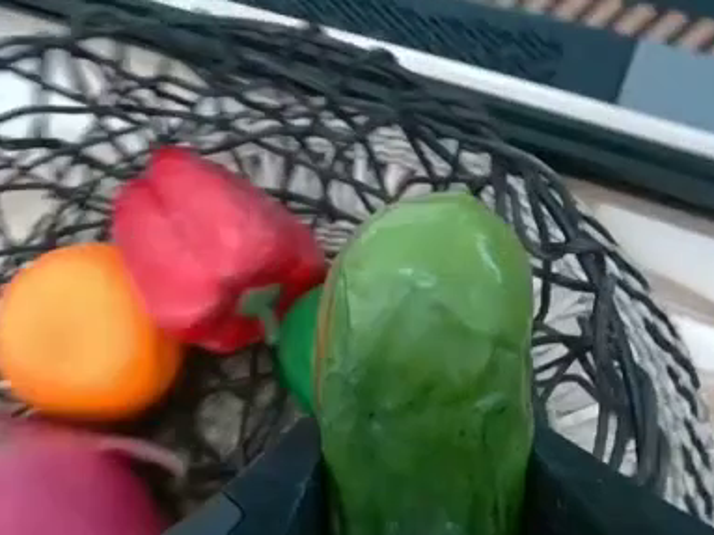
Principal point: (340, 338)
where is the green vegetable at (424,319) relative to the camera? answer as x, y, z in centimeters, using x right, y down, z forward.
(1.0, -0.2, 7.9)
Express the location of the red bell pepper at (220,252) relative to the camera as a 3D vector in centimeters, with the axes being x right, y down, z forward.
(-4.7, -3.3, 23.0)
